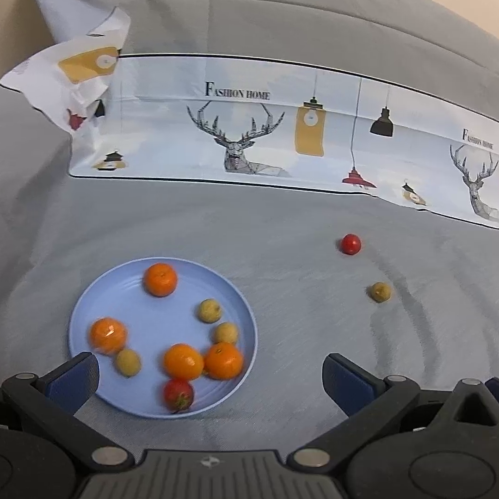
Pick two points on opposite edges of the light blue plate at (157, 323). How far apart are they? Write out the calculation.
Actual size ≈ 19.7 cm
Edges: (69, 338), (257, 338)
Size in the image = 257 - 69 = 188 px
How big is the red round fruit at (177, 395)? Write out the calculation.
Actual size ≈ 2.8 cm
Edges: (163, 395), (194, 395)
Size in the image = 194 - 163 = 31 px
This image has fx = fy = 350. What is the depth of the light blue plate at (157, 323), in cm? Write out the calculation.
Depth = focal length × actual size / size in the image = 350 × 19.7 / 188 = 36.7 cm
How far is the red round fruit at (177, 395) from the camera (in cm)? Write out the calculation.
Depth = focal length × actual size / size in the image = 350 × 2.8 / 31 = 31.6 cm
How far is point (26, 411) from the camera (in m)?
0.072
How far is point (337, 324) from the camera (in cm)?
40.9
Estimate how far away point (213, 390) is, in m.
0.328
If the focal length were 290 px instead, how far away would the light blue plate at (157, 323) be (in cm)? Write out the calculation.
Depth = focal length × actual size / size in the image = 290 × 19.7 / 188 = 30.4 cm
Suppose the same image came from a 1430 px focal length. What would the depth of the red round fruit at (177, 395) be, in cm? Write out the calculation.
Depth = focal length × actual size / size in the image = 1430 × 2.8 / 31 = 129.2 cm
